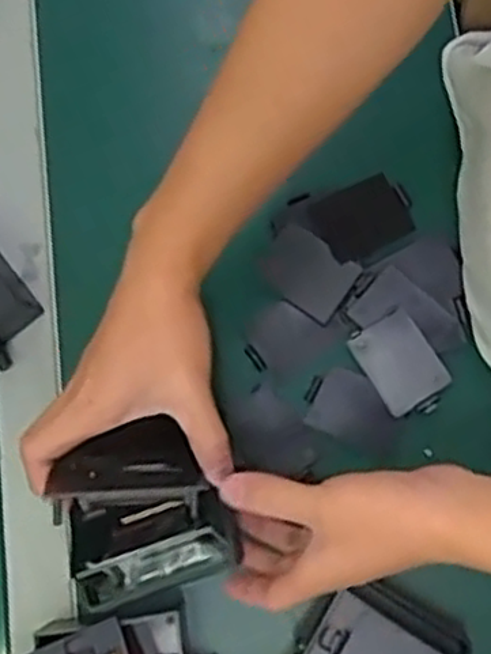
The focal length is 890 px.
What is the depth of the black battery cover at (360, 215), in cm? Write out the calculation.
Endpoints: (307, 228), (406, 194)
True size ≈ 7.0 cm
Apparent size = √((406 − 307)² + (228 − 194)²) = 105 px
Depth = focal length × true size ÷ apparent size = 890 × 7.0 ÷ 105 = 59.3 cm
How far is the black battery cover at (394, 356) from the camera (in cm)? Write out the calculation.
Endpoints: (373, 322), (429, 407)
True size ≈ 6.6 cm
Apparent size = √((429 − 373)² + (407 − 322)²) = 102 px
Depth = focal length × true size ÷ apparent size = 890 × 6.6 ÷ 102 = 57.6 cm
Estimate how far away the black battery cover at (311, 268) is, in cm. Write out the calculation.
Endpoints: (268, 245), (346, 299)
True size ≈ 6.3 cm
Apparent size = √((346 − 268)² + (299 − 245)²) = 95 px
Depth = focal length × true size ÷ apparent size = 890 × 6.3 ÷ 95 = 59.0 cm
